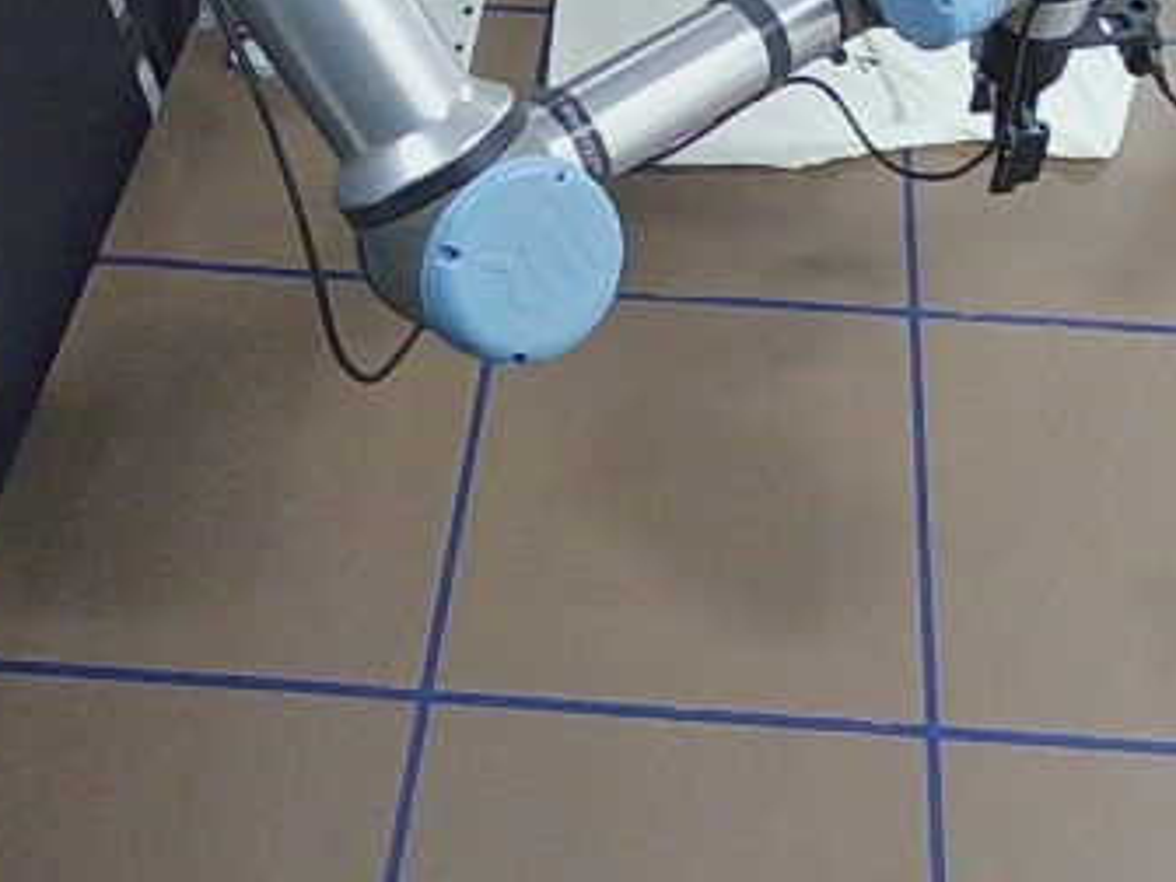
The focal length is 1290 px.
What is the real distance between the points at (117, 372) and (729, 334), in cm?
56.7
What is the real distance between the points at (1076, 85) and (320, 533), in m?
0.92
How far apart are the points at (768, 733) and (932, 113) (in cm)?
68.5
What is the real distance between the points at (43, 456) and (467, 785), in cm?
48.8
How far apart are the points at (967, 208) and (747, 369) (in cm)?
30.6
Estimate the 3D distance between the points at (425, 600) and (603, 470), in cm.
18.8
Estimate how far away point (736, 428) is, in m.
1.16
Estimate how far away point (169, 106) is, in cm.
138.3
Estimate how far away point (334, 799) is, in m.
0.98
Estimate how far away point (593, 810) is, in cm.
96.7
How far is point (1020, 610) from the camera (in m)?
1.06
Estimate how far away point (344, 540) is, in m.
1.09
